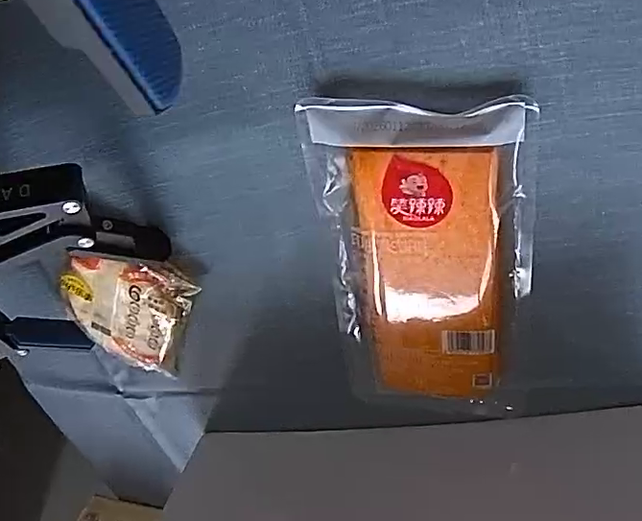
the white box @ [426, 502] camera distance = 10.1 inches
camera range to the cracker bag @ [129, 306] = 11.8 inches
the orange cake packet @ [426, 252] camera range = 8.8 inches
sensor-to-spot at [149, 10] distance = 3.9 inches
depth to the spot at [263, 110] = 9.0 inches
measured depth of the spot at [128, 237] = 10.8 inches
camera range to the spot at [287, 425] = 13.5 inches
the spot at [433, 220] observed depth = 8.4 inches
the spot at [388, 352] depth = 10.3 inches
